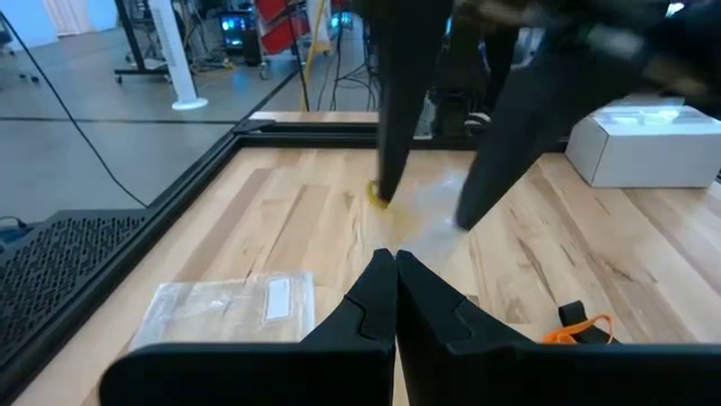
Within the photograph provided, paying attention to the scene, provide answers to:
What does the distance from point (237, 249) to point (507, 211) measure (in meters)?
0.331

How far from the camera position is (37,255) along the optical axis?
0.641 metres

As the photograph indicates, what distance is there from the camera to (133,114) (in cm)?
299.5

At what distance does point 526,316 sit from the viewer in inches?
12.79

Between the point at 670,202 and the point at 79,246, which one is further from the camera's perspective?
the point at 79,246

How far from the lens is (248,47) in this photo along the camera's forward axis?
3961 millimetres

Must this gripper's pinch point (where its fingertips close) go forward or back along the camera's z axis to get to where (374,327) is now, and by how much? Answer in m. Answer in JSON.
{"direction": "back", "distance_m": 0.048}

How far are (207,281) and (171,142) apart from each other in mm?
2484

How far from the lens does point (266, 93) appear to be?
3391 mm

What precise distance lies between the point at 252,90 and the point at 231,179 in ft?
10.573

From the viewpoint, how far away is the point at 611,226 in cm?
42.9

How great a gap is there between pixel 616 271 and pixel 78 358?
503 mm

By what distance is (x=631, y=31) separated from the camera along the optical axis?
0.119 m

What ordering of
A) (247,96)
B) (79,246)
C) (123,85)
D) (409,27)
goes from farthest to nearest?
(123,85)
(247,96)
(79,246)
(409,27)

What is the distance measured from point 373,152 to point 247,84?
3.464 meters

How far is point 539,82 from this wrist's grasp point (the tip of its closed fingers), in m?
0.084

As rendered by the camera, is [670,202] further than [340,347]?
Yes

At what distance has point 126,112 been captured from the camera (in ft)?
10.017

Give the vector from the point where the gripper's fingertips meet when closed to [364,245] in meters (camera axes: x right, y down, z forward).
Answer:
(-0.009, 0.024, 0.304)

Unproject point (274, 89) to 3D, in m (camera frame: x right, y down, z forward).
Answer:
(-0.848, -1.111, 3.461)

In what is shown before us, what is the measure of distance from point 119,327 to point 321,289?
183mm

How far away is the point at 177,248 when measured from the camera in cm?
41.7

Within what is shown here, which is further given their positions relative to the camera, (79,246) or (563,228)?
(79,246)

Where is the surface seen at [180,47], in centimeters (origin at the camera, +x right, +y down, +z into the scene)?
(-149.5, -129.8, 296.1)

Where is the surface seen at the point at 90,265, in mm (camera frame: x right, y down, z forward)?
(-463, 100, 613)

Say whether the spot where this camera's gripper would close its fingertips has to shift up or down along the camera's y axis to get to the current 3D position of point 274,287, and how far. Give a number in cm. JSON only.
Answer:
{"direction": "down", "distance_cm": 6.1}

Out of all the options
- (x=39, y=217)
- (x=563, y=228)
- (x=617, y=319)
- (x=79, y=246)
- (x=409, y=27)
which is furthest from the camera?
(x=39, y=217)
